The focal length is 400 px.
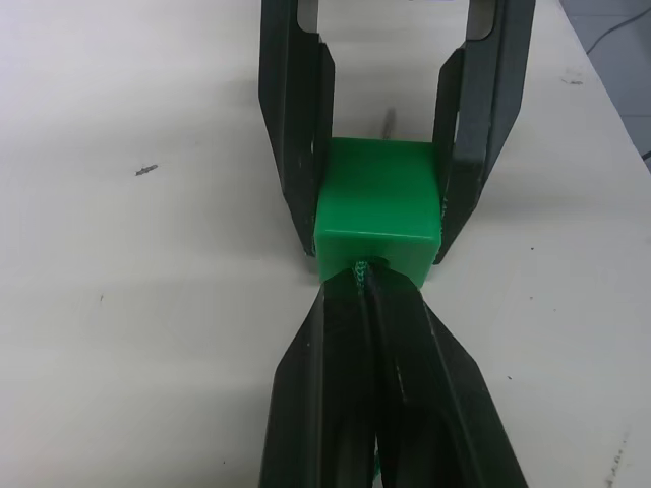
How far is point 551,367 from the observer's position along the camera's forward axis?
0.095 meters

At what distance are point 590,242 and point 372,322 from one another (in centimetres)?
7.7

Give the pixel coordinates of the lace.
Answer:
(360, 272)

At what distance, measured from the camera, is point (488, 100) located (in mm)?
83

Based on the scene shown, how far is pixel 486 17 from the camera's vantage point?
0.083 meters

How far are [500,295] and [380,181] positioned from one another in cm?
4.5

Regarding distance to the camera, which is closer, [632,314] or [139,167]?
[632,314]

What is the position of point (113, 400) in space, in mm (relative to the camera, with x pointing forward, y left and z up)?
(96, 52, -38)

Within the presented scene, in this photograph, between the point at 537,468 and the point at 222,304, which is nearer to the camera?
the point at 537,468

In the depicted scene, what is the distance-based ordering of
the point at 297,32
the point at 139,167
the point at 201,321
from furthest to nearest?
the point at 139,167 → the point at 201,321 → the point at 297,32

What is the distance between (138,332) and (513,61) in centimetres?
10.9

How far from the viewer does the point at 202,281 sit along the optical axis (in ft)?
0.365

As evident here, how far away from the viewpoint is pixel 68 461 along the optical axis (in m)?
0.090

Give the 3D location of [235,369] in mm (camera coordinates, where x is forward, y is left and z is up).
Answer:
(98, 22, -31)

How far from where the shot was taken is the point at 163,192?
0.128 m

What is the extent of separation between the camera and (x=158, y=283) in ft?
0.367

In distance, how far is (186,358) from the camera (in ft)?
0.330
